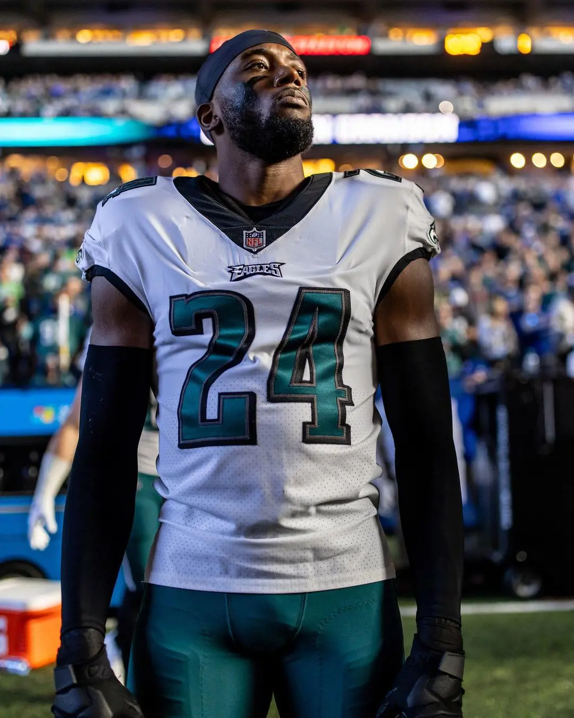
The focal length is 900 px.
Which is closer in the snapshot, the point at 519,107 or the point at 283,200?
the point at 283,200

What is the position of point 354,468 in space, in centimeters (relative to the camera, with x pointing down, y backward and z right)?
(16, -133, 10)

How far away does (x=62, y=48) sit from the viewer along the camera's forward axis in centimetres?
2252

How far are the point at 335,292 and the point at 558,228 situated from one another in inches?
540

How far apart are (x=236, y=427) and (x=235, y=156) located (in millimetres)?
496

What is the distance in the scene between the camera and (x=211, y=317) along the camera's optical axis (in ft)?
4.36

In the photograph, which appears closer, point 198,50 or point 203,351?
point 203,351

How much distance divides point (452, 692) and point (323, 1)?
2647 centimetres

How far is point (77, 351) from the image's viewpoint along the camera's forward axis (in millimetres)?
7840

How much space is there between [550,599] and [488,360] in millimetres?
3513

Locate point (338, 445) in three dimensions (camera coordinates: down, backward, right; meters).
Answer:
(0.13, -1.31, 0.08)

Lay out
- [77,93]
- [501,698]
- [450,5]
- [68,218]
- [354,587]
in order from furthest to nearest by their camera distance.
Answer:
[450,5]
[77,93]
[68,218]
[501,698]
[354,587]

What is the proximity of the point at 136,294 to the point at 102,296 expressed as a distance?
6 cm

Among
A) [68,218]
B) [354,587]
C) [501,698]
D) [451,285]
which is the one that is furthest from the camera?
[68,218]

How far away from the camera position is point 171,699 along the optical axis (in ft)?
4.19

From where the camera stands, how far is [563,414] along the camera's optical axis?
5.57 metres

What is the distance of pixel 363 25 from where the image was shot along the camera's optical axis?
2508cm

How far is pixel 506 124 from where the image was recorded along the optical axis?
20531 millimetres

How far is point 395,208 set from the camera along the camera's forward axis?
4.60ft

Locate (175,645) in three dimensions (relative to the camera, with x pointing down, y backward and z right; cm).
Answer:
(41, -129, -16)

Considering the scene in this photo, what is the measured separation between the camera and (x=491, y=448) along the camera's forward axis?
589 centimetres

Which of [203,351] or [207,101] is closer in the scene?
[203,351]

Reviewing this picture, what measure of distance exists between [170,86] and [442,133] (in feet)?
21.6
